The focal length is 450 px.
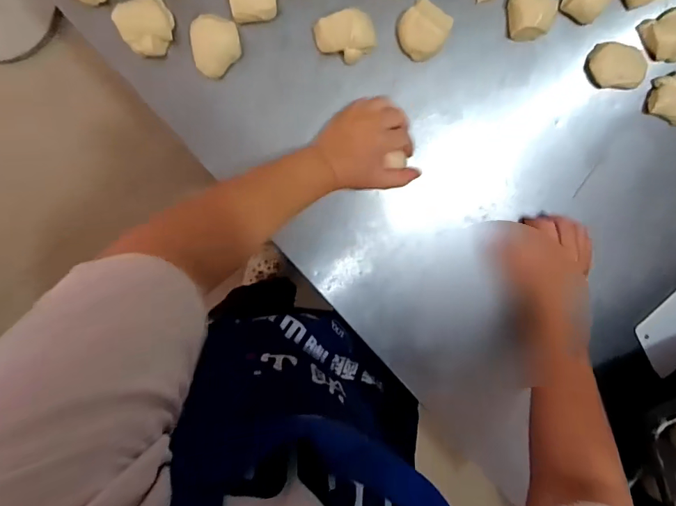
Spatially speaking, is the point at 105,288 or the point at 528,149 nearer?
the point at 105,288

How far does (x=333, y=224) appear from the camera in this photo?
59.9cm

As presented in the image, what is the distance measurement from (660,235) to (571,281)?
0.505 feet

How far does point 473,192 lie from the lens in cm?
60.2

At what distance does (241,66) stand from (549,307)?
518mm

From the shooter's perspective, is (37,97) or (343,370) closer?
(343,370)

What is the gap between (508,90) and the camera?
0.563m

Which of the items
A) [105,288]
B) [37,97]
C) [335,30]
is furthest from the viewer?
[37,97]

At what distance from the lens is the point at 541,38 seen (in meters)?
0.538

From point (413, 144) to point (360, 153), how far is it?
0.247ft

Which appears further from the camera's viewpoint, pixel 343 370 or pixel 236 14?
pixel 343 370

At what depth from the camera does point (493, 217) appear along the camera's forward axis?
609mm

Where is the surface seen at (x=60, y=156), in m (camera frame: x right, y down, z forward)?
(-0.890, -0.322, 1.585)

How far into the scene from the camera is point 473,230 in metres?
0.613

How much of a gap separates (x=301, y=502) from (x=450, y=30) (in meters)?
0.517

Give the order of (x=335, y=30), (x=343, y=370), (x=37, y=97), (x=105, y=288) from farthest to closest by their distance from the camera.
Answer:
(x=37, y=97)
(x=343, y=370)
(x=335, y=30)
(x=105, y=288)

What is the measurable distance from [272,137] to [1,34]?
4.051 feet

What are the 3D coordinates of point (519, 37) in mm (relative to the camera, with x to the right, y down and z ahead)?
(229, -273, 531)

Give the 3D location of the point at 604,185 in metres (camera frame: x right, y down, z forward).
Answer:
(0.378, -0.095, 0.597)

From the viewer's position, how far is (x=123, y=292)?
0.300 metres

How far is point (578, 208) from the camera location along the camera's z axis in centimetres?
60.6

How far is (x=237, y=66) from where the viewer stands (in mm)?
550

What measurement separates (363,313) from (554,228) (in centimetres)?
28.9
